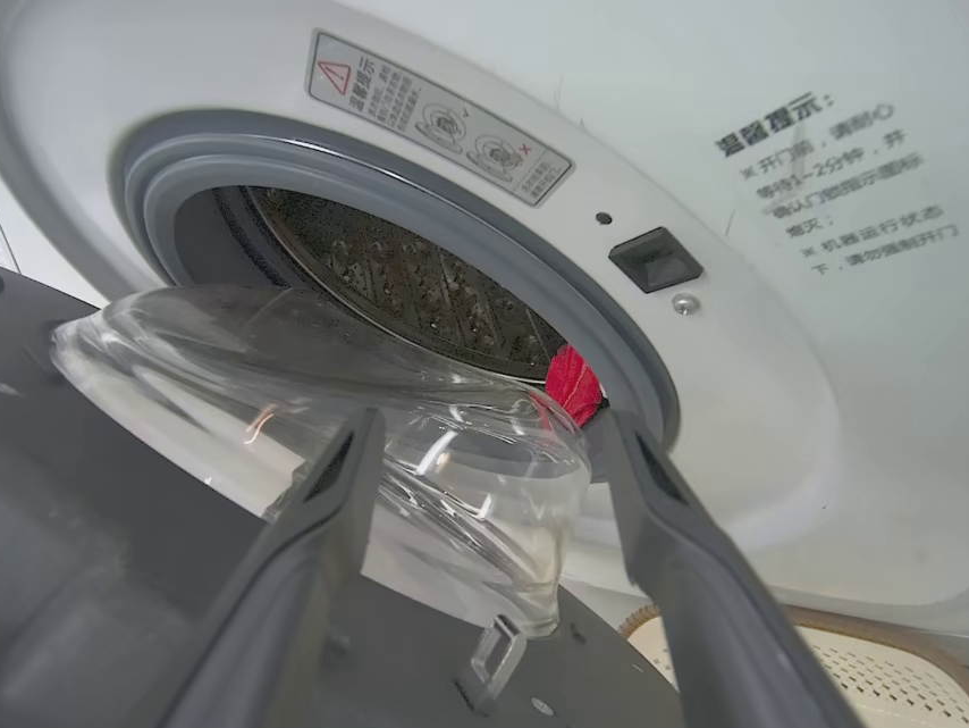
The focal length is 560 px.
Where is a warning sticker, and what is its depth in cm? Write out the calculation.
Position in the image: (362, 84)
Edge pixels: (311, 60), (560, 181)
Apparent span = sqrt((560 - 311)**2 + (181 - 60)**2) = 277 px
Real span ~ 8.2 cm
Depth = focal length * real span / apparent span = 560 * 8.2 / 277 = 16.6 cm
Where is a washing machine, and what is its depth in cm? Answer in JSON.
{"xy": [755, 158], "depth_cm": 11.3}
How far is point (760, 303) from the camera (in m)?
0.172
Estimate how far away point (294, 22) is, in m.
0.151
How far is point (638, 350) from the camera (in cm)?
22.7
